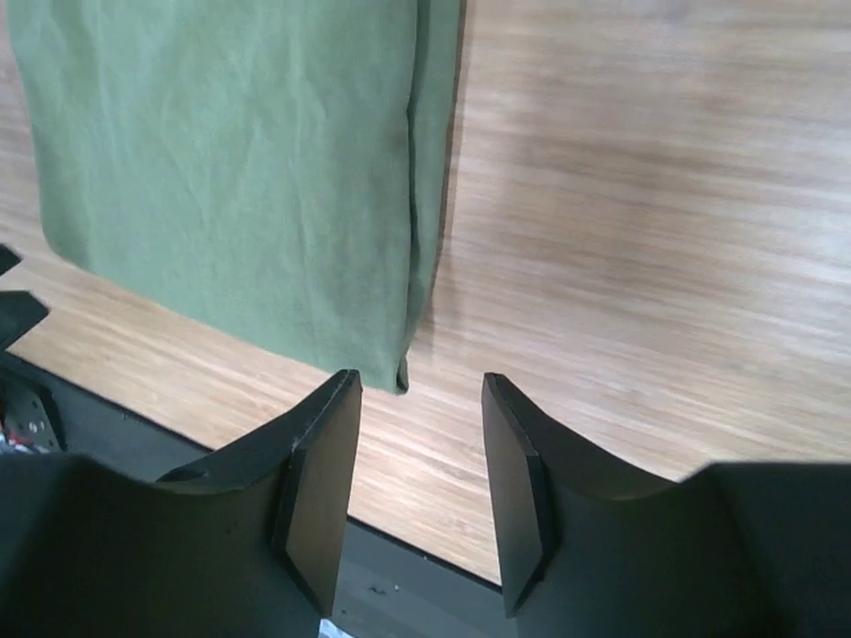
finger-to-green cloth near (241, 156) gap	12.1 centimetres
